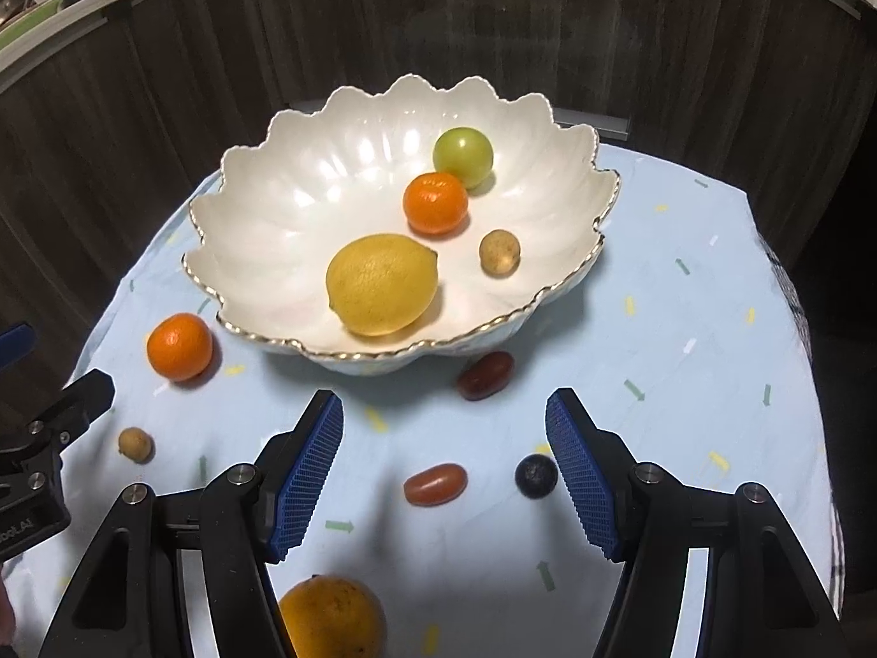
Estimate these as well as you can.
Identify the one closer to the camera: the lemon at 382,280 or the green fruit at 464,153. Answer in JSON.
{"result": "lemon"}
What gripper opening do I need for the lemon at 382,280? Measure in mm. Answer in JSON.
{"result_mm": 59}
